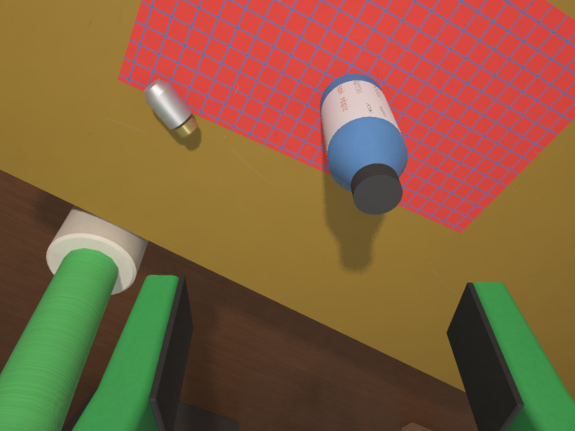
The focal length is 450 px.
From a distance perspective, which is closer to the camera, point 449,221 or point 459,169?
point 459,169

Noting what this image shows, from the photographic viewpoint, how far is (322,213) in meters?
0.449

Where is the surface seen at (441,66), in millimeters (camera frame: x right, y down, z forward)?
(122, -119, 358)

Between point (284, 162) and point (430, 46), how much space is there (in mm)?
154

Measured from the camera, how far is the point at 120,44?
34.5cm

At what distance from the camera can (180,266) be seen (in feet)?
4.581

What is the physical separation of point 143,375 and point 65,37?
34.5 centimetres

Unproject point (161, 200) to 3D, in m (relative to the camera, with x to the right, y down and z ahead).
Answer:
(-0.123, -0.015, 0.437)

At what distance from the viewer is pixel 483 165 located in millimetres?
416

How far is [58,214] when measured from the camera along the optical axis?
1.266m

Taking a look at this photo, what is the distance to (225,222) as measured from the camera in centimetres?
45.5

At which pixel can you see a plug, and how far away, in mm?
(170, 107), 353 mm

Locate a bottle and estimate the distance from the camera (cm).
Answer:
(363, 142), 28.5 cm

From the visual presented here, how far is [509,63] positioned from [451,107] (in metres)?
0.053

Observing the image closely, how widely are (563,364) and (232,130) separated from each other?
0.553 metres

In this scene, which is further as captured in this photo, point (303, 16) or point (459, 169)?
point (459, 169)

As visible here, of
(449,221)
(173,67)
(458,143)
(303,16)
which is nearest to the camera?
(303,16)

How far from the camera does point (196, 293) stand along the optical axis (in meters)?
1.471

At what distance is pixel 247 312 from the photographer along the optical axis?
153.4 centimetres
